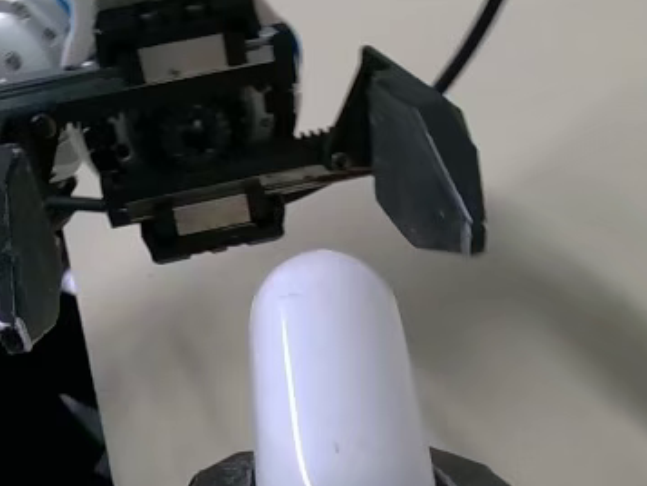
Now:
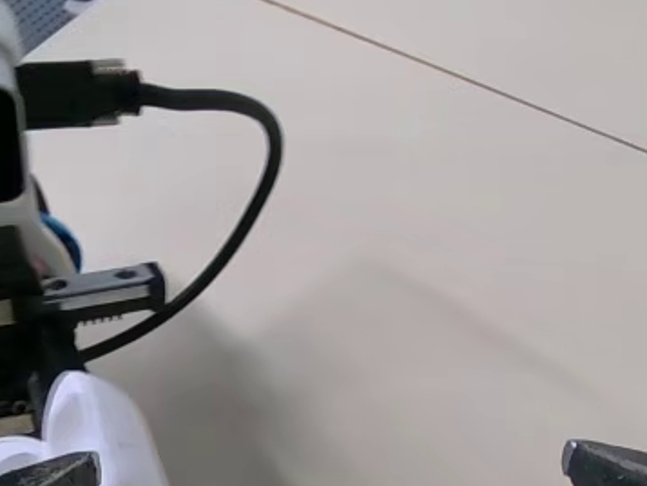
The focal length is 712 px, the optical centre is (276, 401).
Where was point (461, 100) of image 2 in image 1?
out of view
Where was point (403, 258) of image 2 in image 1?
out of view
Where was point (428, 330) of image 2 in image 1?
out of view
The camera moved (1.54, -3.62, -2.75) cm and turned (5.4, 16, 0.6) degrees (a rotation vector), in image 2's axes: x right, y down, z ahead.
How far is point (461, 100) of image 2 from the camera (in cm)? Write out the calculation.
Match in image 1: out of view, so can't triangulate
Depth by eye: about 37.4 cm
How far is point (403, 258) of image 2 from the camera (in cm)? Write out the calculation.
Match in image 1: out of view, so can't triangulate
Depth by eye: about 32.6 cm
